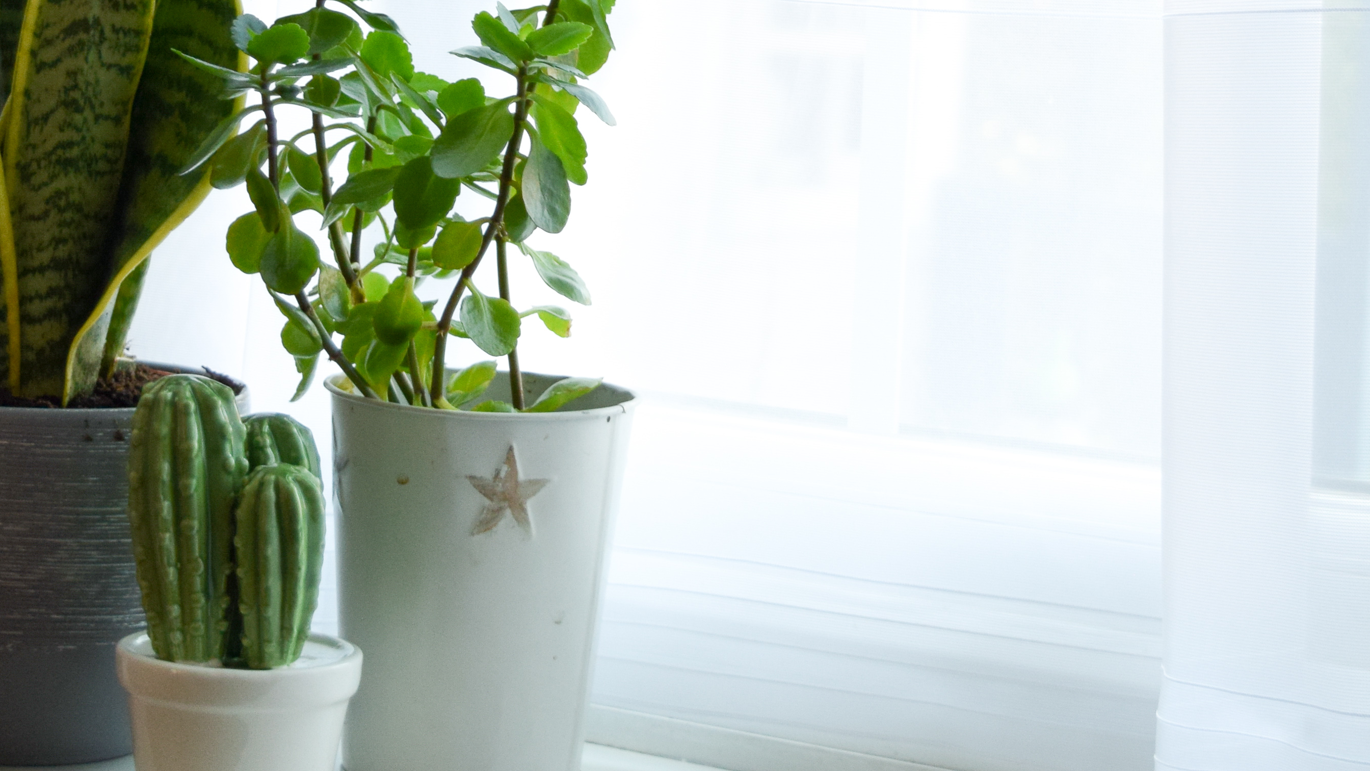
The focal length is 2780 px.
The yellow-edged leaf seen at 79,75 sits 92.2 cm from the camera.
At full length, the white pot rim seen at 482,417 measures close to 10.4 cm.
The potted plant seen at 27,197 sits 93.3 cm from the camera.
